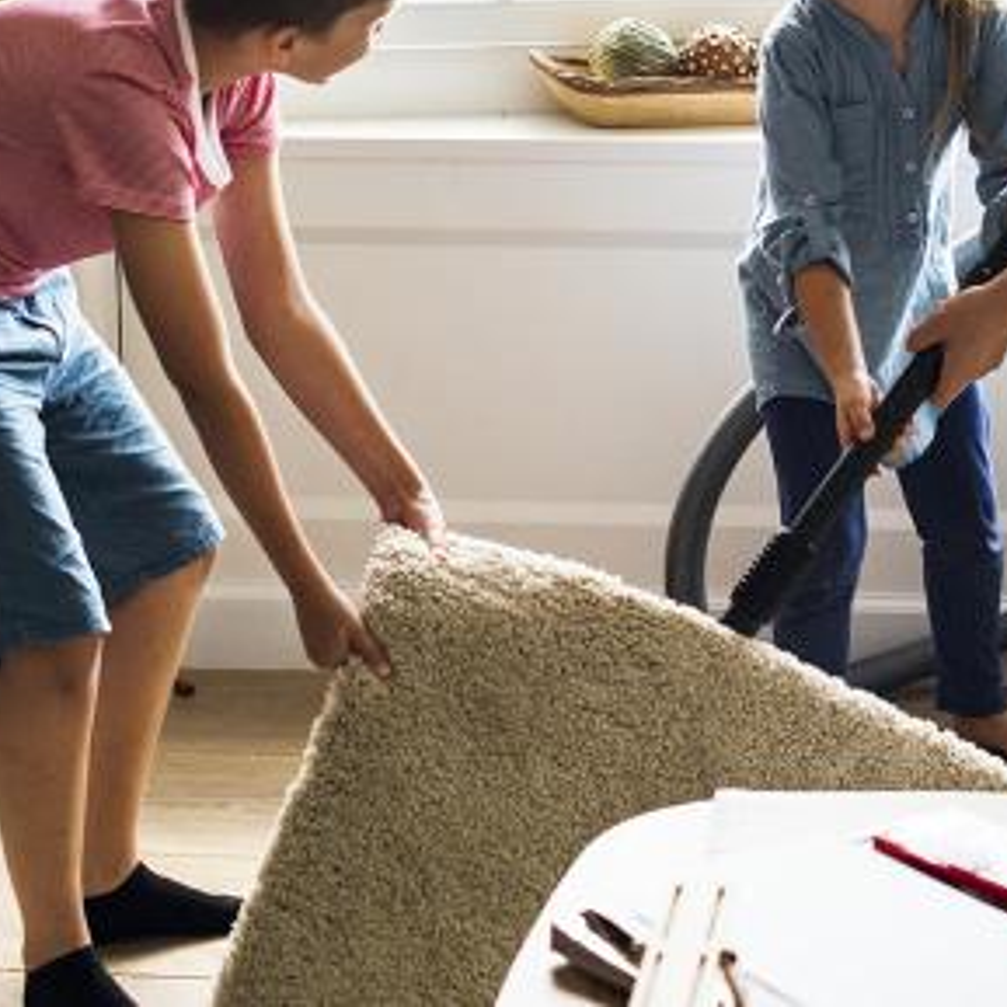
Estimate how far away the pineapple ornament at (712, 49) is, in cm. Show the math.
Opposite edges: (677, 53), (759, 53)
True span ≈ 9.3 cm
Apparent span = 759 − 677 = 82 px
Focal length ≈ 3280 px
Depth = focal length × true span / apparent span = 3280 × 9.3 / 82 = 372.0 cm
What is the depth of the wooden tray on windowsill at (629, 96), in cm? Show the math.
Opposite edges: (537, 85), (757, 113)
True span ≈ 25.2 cm
Apparent span = √((757 − 537)² + (113 − 85)²) = 222 px
Depth = focal length × true span / apparent span = 3280 × 25.2 / 222 = 372.3 cm
